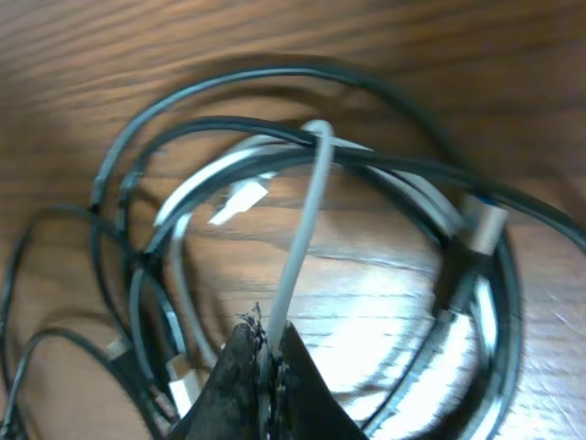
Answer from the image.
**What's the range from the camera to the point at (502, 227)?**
About 122 mm.

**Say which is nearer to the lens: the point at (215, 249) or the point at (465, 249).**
The point at (465, 249).

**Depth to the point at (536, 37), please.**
About 115 mm.

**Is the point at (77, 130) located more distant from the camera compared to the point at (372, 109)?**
Yes.

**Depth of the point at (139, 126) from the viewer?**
About 162 mm.

